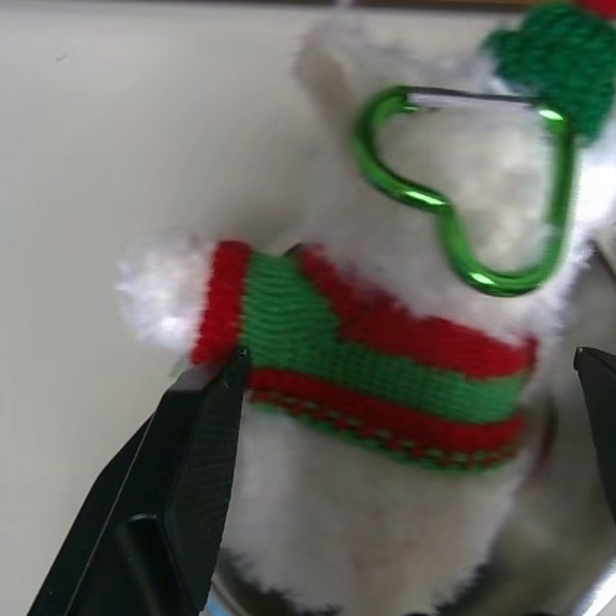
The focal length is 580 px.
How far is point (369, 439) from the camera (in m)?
0.123
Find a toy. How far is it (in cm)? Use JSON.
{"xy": [389, 442], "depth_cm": 12.2}
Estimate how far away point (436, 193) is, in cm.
10.3
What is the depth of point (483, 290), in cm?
10.7
